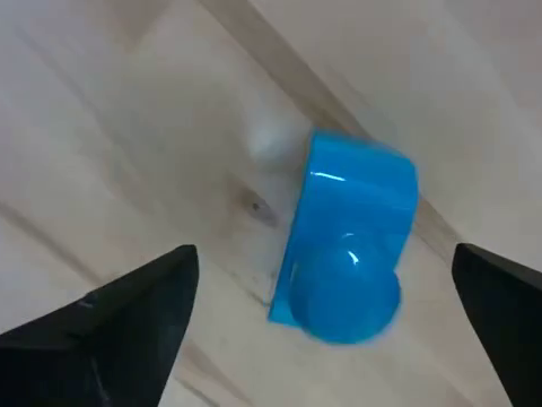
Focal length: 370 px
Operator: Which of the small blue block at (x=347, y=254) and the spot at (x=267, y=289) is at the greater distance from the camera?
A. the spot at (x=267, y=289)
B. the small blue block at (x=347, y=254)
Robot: A
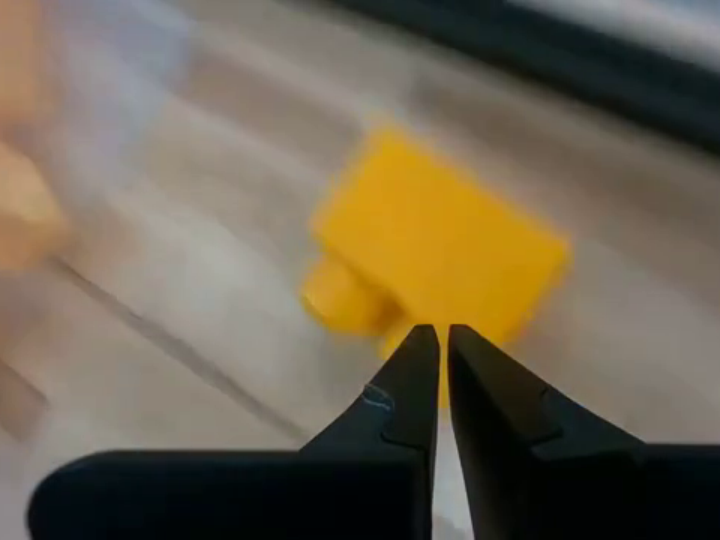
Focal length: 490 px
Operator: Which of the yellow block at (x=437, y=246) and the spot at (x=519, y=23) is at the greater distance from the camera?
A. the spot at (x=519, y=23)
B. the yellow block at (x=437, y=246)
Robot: A
